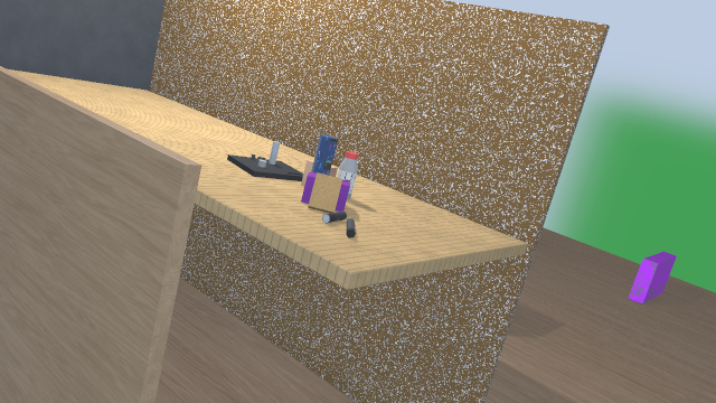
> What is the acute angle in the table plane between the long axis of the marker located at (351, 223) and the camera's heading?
~5 deg.
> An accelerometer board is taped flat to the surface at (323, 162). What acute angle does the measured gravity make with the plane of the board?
~0 deg.
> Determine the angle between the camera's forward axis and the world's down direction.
~78 deg.
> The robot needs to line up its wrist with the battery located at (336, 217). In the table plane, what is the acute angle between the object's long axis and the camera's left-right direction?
~60 deg.
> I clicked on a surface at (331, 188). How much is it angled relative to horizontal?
~59 deg.
